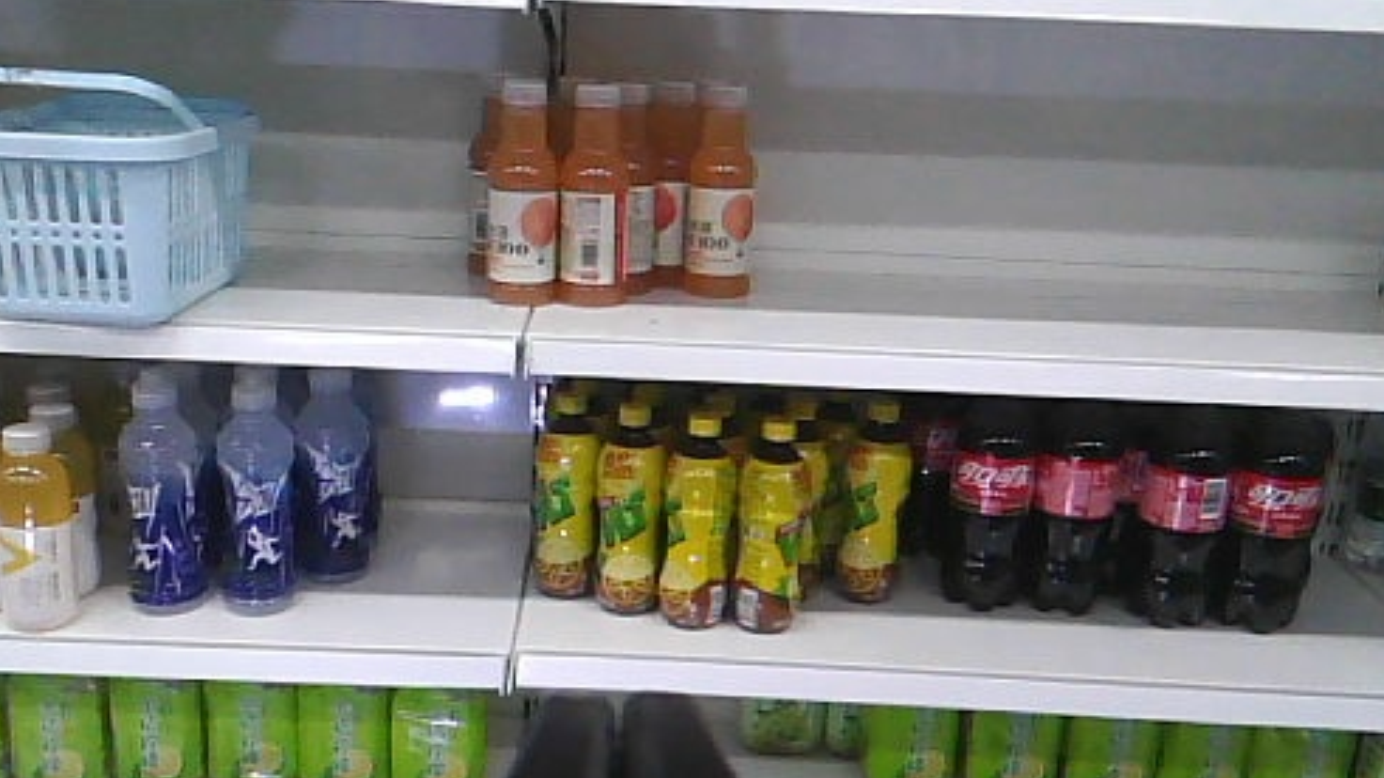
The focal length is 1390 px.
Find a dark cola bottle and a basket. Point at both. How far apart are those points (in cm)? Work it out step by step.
Dark cola bottle: at (996, 452), depth ≈ 133.8 cm
Basket: at (105, 190), depth ≈ 109.2 cm
Gap across the image ≈ 78.9 cm
Depth gap = 133.8 − 109.2 = 24.6 cm
Total distance = √(gap across the image² + depth gap²) = √(78.9² + 24.6²) = 82.6 cm
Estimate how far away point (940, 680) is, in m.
1.262
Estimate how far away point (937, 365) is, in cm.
116.5
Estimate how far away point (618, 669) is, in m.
1.267
